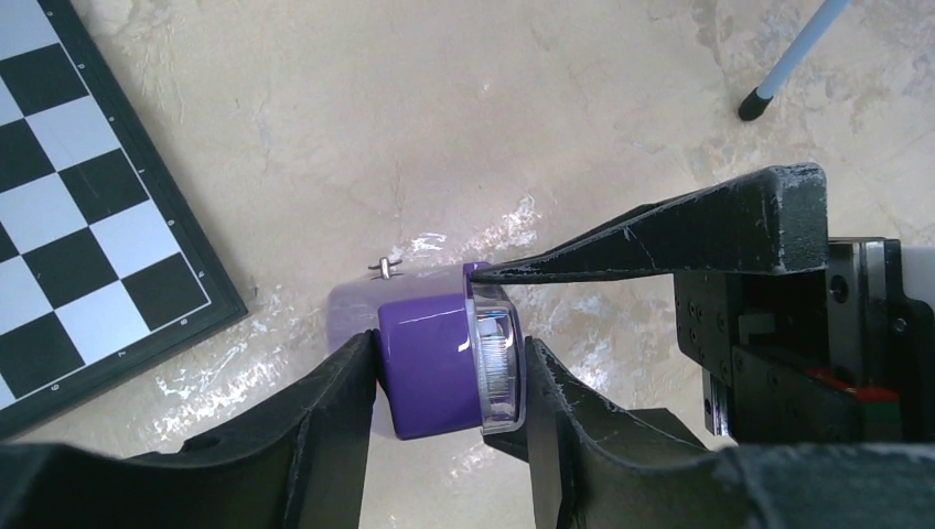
Input: does the gripper need to shift right to line up with the checkerboard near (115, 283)
(yes/no)
Output: no
Input: How far must I push the gripper forward so the fingertips line up with the checkerboard? Answer in a sentence.
Output: The checkerboard lies ahead of the gripper tips, along the gripper axis, by 0.094 m.
Input: Is the purple bottle at a distance of less than 0.03 m from the tips of the gripper fingers? (yes/no)
Output: yes
